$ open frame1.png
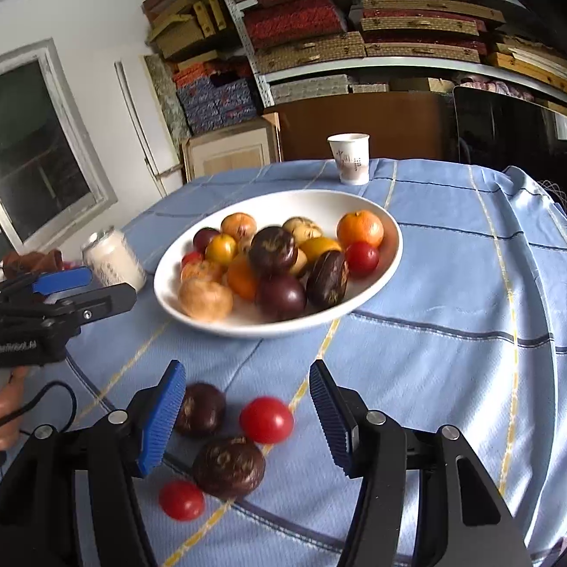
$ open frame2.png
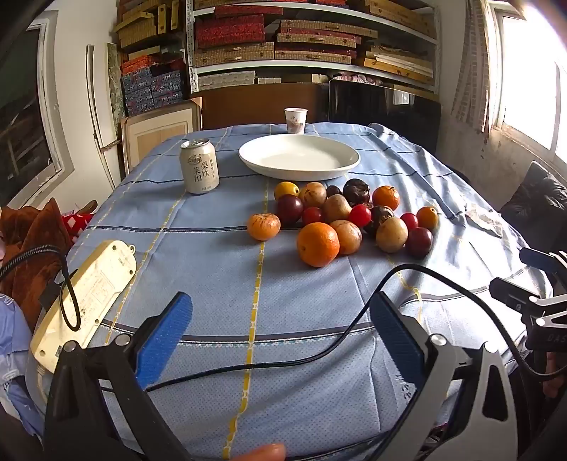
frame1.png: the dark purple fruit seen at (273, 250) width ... 37 mm
